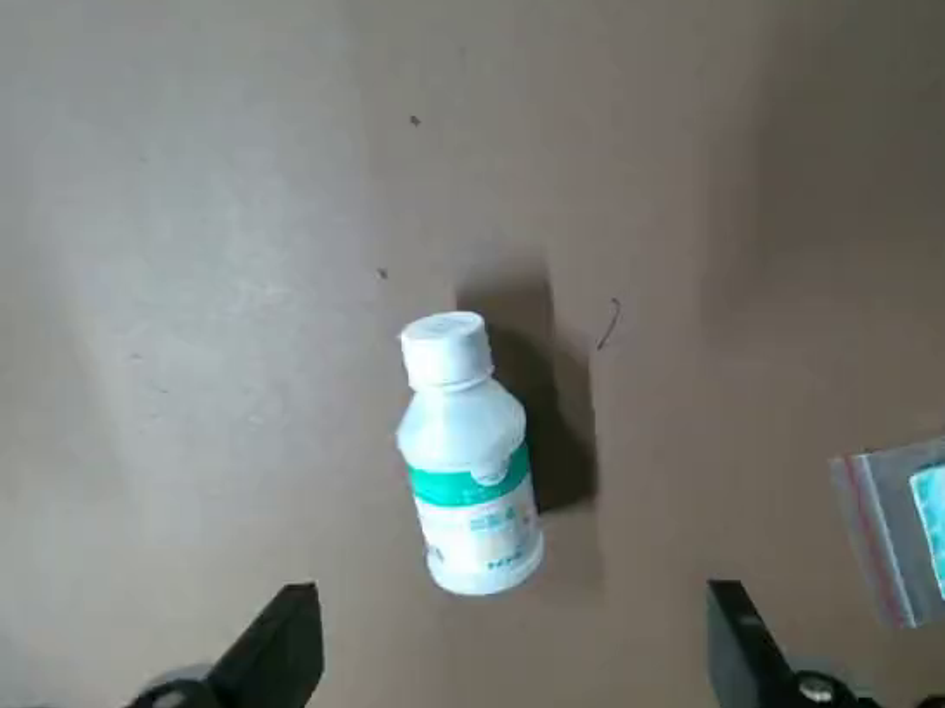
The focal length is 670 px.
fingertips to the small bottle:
79 millimeters
